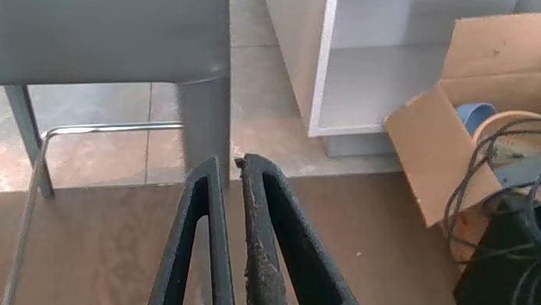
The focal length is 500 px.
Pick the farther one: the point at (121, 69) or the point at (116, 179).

point at (116, 179)

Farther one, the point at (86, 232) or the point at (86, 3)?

point at (86, 232)

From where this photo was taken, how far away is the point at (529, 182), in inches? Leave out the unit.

32.4

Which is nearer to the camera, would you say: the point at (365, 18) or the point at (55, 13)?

point at (55, 13)

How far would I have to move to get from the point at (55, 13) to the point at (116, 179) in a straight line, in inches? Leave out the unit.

28.7

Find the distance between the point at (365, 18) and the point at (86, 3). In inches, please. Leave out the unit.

38.4

